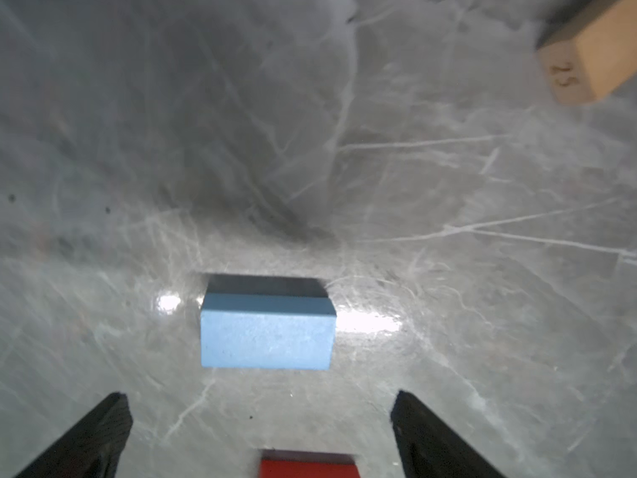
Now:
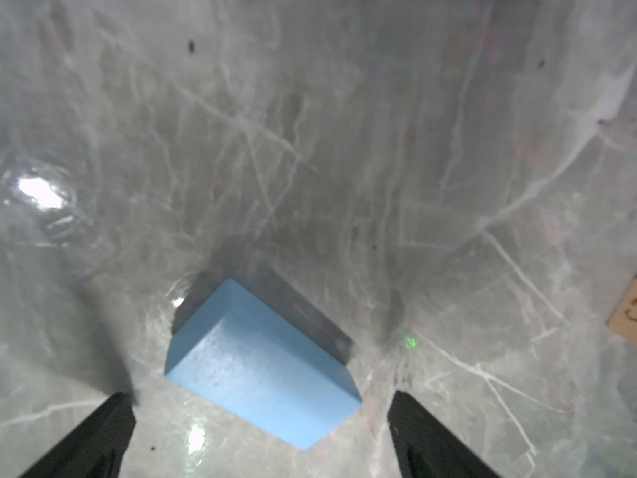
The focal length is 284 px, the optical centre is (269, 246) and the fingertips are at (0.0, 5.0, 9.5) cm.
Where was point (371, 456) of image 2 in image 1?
[423, 350]
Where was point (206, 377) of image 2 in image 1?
[222, 354]
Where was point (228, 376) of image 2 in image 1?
[232, 347]
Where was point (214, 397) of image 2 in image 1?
[248, 364]
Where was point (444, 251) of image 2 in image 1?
[323, 181]
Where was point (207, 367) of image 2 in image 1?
[217, 348]
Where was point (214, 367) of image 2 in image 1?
[220, 346]
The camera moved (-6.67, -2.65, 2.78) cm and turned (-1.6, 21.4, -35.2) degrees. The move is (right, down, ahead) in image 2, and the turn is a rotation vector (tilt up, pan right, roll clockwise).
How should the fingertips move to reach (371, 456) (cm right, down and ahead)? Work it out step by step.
Match in image 1: (423, 350)
Lens distortion: small
Without the rotation = (423, 350) rotated by (1.6, -21.4, 35.2) degrees = (234, 367)
Disparity in x = 234 - 371 = -137 px
Pixels from centre = 234 - 269 = -35 px
Depth = (focal length × move right - pixels from centre × move ahead) / disparity = (284 × (-6.67) - (-35) × 2.78) / (-137) = (-1894.28 - (-97.3)) / (-137) = -1796.98 / (-137) = 13.1 cm
Right of the camera ≈ 4.7 cm
Down from the camera ≈ 9.1 cm
From the fingertips = (right, down, depth) - fingertips = (4.7, 9.1, 13.1) - (0.0, 5.0, 9.5) = (4.7, 4.1, 3.6) cm
Is that point where the fingertips would close? no
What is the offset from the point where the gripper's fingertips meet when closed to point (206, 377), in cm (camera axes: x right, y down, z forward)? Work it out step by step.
Match in image 1: (222, 354)
Lens distortion: small
Without the rotation = (222, 354) rotated by (1.6, -21.4, 35.2) degrees = (42, 274)
Disparity in x = 42 - 206 = -164 px
Pixels from centre = 42 - 269 = -227 px
Depth = (focal length × move right - pixels from centre × move ahead) / disparity = (284 × (-6.67) - (-227) × 2.78) / (-164) = (-1894.28 - (-631.06)) / (-164) = -1263.22 / (-164) = 7.7 cm
Right of the camera ≈ -1.7 cm
Down from the camera ≈ 3.3 cm
From the fingertips = (right, down, depth) - fingertips = (-1.7, 3.3, 7.7) - (0.0, 5.0, 9.5) = (-1.7, -1.7, -1.8) cm
Is that point where the fingertips would close? no
